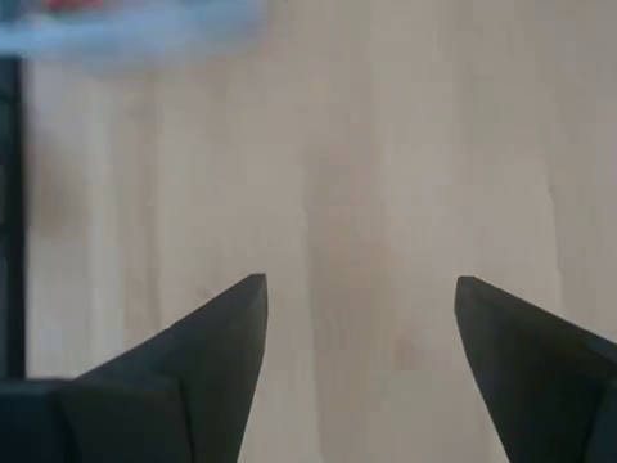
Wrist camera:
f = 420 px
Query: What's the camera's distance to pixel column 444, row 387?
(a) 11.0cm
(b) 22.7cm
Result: (b)
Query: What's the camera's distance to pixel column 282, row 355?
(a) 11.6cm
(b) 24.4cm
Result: (b)
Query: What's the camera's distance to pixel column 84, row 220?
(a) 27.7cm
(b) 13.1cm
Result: (a)
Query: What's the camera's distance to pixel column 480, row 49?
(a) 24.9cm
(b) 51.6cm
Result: (a)
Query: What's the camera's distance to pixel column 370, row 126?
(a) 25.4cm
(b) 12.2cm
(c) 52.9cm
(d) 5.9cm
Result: (a)
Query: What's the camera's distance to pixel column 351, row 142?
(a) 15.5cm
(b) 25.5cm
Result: (b)
